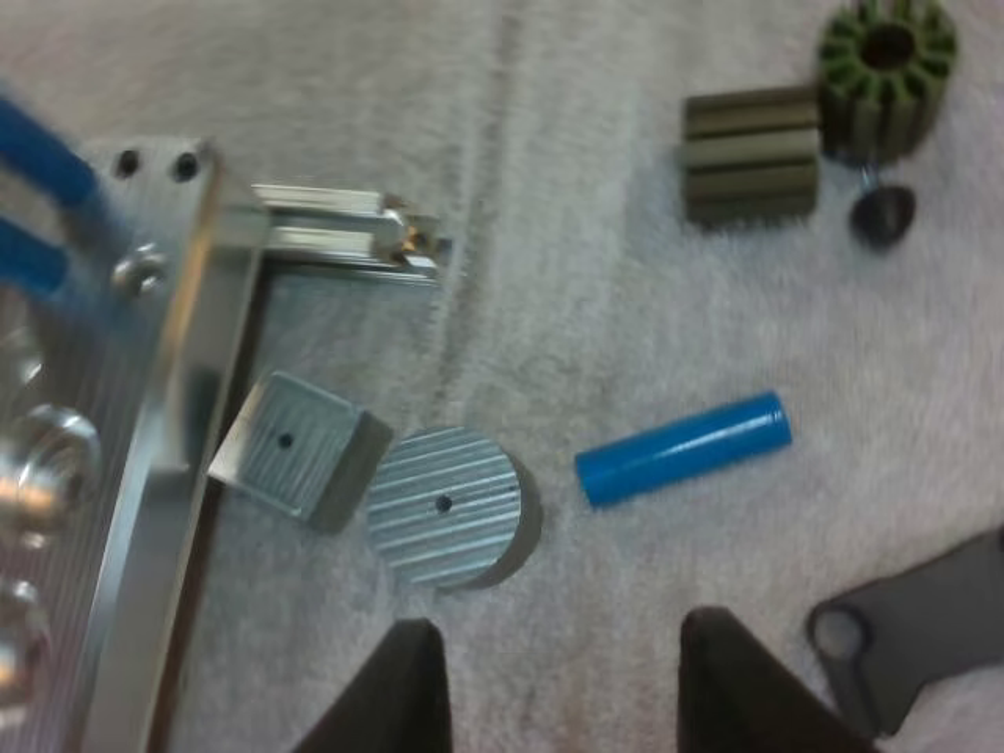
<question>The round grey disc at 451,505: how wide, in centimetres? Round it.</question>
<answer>~5 cm.</answer>
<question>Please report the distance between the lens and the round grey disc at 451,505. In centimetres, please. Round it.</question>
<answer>~27 cm.</answer>
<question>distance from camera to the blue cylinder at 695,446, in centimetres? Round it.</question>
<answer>~28 cm.</answer>
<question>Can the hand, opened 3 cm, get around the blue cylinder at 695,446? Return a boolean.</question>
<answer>True</answer>
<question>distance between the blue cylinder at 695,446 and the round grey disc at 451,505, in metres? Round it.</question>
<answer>~0.07 m.</answer>
